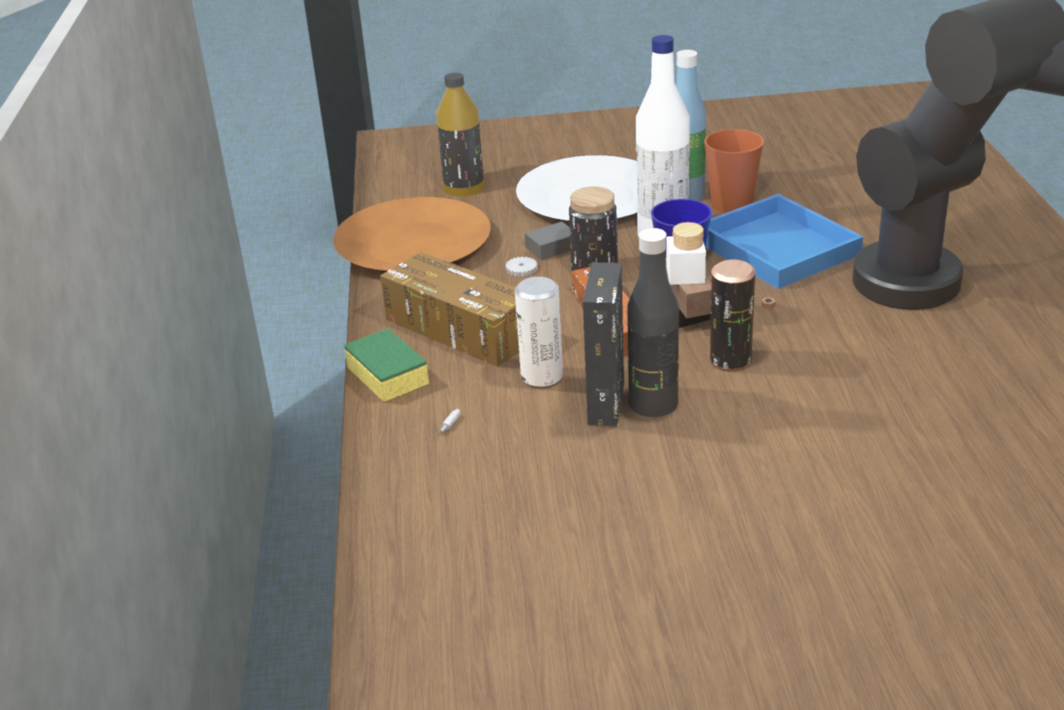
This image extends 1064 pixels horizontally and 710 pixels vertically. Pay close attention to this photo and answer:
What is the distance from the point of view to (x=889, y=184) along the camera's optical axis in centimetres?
168.5

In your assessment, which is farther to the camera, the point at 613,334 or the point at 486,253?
the point at 486,253

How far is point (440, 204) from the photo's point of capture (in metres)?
2.057

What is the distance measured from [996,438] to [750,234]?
0.561m

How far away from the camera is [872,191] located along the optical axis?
1.717 m

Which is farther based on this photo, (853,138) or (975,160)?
(853,138)

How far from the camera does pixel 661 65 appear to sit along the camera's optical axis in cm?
181.6

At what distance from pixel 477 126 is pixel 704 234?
447mm

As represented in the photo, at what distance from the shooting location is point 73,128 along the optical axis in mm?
1448

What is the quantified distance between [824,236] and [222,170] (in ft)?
3.576

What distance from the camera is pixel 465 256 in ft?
6.381

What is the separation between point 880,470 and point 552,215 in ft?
2.384

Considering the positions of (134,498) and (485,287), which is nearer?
(134,498)

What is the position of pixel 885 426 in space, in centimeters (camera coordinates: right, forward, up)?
(41.4, 153.7, -8.4)

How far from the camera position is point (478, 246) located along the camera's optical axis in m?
1.923

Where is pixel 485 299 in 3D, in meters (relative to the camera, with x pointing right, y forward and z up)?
(-0.061, 1.695, 0.071)

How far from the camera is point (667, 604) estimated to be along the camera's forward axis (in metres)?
1.310

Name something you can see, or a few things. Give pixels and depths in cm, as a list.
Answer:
- block [685, 264]: 170.0 cm
- bottle [662, 137]: 184.9 cm
